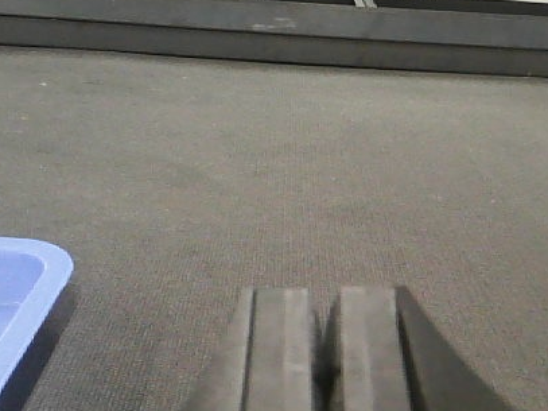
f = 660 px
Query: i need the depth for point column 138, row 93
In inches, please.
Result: Depth: 30.7 in.
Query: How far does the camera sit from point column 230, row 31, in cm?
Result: Approximately 87.7 cm.
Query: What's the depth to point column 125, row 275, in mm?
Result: 419 mm, roughly.
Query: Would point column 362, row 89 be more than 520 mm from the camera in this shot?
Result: yes
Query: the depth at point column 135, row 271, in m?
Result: Maybe 0.423 m.
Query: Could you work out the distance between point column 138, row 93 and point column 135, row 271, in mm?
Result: About 402 mm apart.
